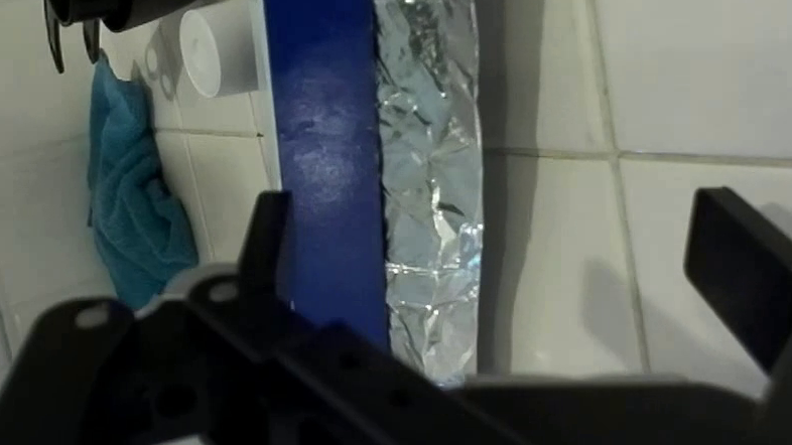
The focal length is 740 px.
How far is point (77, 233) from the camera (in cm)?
59.7
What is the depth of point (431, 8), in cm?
20.8
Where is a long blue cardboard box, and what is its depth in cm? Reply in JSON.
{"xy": [320, 6], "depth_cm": 21.1}
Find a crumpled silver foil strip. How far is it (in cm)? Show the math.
Position in the image: (425, 97)
Endpoints: (377, 69), (477, 65)
Size in pixels = √((477 − 377)² + (69 − 65)²) = 100 px
True size ≈ 3.0 cm
Distance from the camera = focal length × true size ÷ size in pixels = 740 × 3.0 ÷ 100 = 22.2 cm
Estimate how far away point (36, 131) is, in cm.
58.1
